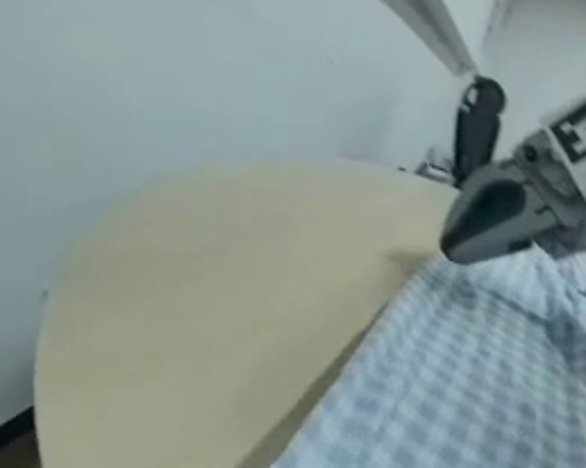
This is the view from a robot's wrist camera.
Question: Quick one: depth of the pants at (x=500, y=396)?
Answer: roughly 214 millimeters

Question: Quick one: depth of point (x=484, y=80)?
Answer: roughly 1572 millimeters

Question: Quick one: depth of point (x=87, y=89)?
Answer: roughly 601 millimeters

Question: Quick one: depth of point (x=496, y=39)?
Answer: roughly 3514 millimeters

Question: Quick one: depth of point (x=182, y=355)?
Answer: roughly 187 millimeters

